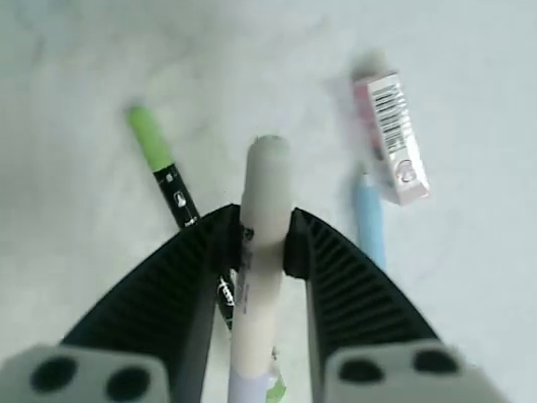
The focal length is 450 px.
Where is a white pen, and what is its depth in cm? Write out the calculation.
Pixel: (265, 185)
Endpoints: (240, 267), (283, 273)
Apparent size = √((283 − 240)² + (273 − 267)²) = 43 px
Actual size ≈ 1.3 cm
Distance = focal length × actual size / apparent size = 450 × 1.3 / 43 = 13.6 cm
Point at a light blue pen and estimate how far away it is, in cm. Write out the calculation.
Pixel: (370, 222)
Endpoints: (356, 223), (383, 220)
Apparent size = √((383 − 356)² + (223 − 220)²) = 27 px
Actual size ≈ 1.2 cm
Distance = focal length × actual size / apparent size = 450 × 1.2 / 27 = 20.0 cm
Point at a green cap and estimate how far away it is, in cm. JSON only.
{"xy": [158, 160], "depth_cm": 18.6}
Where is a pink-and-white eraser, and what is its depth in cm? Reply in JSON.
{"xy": [393, 134], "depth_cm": 20.0}
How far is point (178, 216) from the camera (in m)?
0.189
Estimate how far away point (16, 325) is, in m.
0.187
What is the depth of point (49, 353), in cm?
7.7
